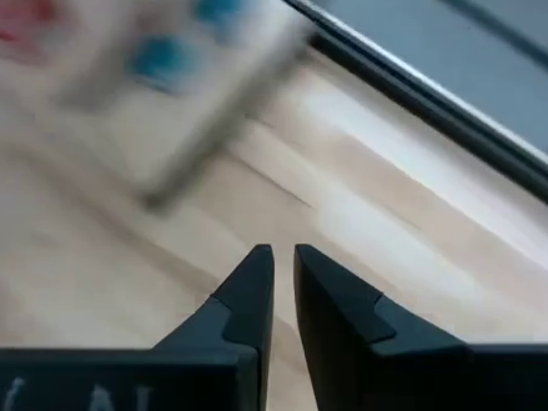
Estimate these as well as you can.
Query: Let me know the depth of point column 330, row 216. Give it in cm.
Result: 33.5 centimetres.
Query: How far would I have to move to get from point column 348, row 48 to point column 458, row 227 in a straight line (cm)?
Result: 18.1 centimetres.
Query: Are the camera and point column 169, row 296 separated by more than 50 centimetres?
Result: No.
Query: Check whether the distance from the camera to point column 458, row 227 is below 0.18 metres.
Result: No.
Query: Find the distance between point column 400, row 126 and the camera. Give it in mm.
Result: 364 millimetres.
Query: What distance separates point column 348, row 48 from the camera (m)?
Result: 0.360 metres.
